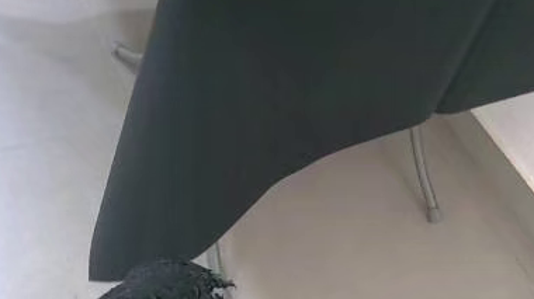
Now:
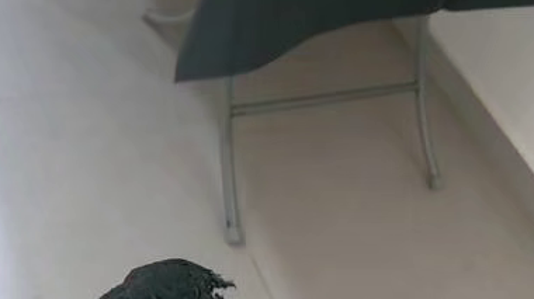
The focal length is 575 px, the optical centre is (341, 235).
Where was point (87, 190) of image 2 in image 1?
[61, 252]
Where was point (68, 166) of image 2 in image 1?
[39, 227]
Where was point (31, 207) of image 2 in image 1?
[0, 276]
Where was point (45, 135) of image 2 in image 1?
[14, 194]
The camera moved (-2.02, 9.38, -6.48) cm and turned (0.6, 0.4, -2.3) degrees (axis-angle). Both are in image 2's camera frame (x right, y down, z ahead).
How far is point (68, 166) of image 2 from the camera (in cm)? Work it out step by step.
Match in image 1: (39, 227)
Lens distortion: small
Without the rotation = (39, 227) rotated by (-0.6, -0.4, 2.3) degrees = (34, 221)
Shift in y = 221 - 166 = 55 px
Pixels from centre = 221 - 235 = -14 px
Depth = (focal length * move down - pixels from centre * move ahead) / shift = (575 * 9.38 - (-14) * (-6.48)) / 55 = (5393.5 - 90.72) / 55 = 5302.78 / 55 = 96.4 cm
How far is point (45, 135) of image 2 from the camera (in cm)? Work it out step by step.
Match in image 1: (14, 194)
Lens distortion: small
Without the rotation = (14, 194) rotated by (-0.6, -0.4, 2.3) degrees = (11, 187)
Shift in y = 187 - 135 = 52 px
Pixels from centre = 187 - 235 = -48 px
Depth = (focal length * move down - pixels from centre * move ahead) / shift = (575 * 9.38 - (-48) * (-6.48)) / 52 = (5393.5 - 311.04) / 52 = 5082.46 / 52 = 97.7 cm
